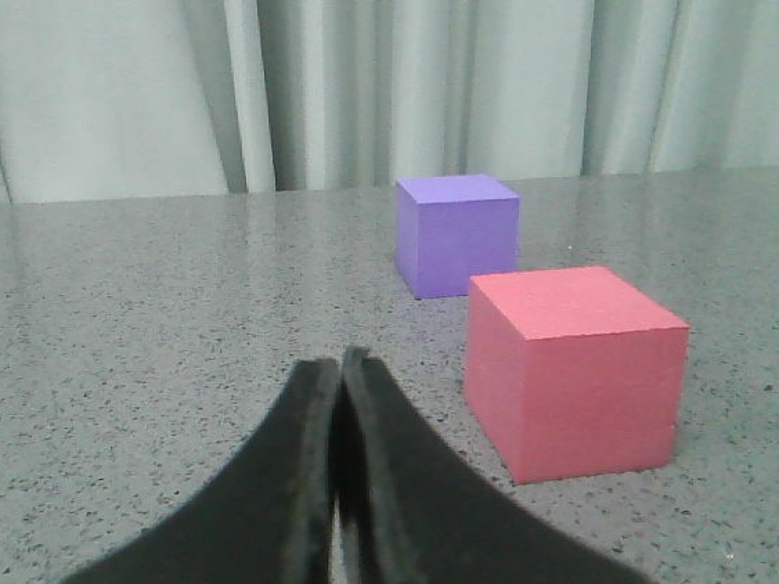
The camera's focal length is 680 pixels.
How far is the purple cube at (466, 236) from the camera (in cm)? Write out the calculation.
Physical size ~ 7.4 cm
Edge pixels: (397, 236), (518, 236)
Apparent size = 518 - 397 = 121 px
Distance from the camera = focal length * physical size / apparent size = 680 * 7.4 / 121 = 41.6 cm
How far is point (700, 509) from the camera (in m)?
0.236
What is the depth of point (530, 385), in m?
0.237
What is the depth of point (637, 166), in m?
0.693
